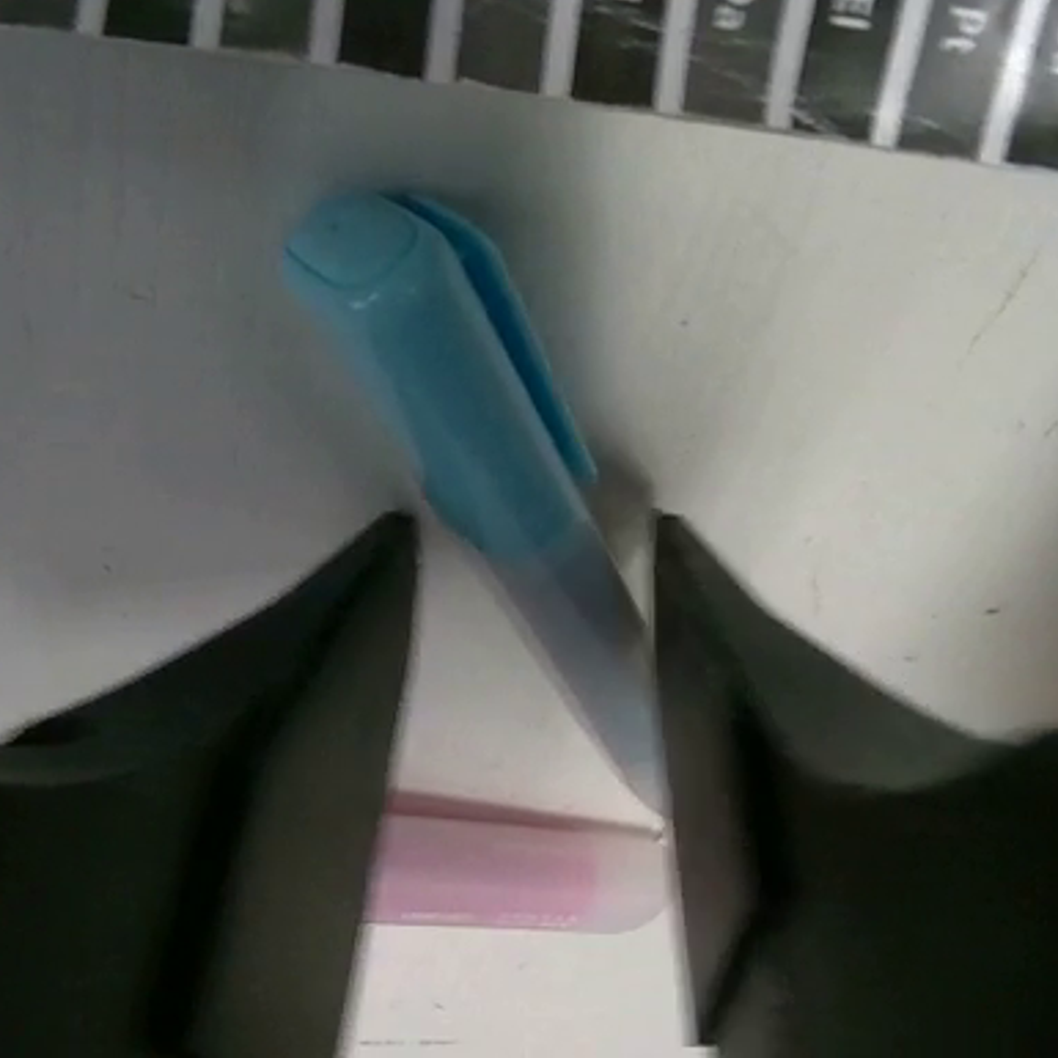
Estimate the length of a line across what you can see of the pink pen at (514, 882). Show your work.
Real span: about 2.1 cm
Endpoints: (513, 927), (517, 812)
Span in the image = sqrt((517 - 513)^2 + (927 - 812)^2) = 115 px
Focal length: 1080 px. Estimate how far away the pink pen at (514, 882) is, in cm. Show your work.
Distance = focal length * real span / span in the image = 1080 * 2.1 / 115 = 19.7 cm
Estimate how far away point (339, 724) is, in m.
0.097
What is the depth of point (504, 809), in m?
0.203
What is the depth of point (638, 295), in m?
0.129
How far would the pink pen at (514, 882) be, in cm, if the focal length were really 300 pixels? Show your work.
Distance = focal length * real span / span in the image = 300 * 2.1 / 115 = 5.5 cm
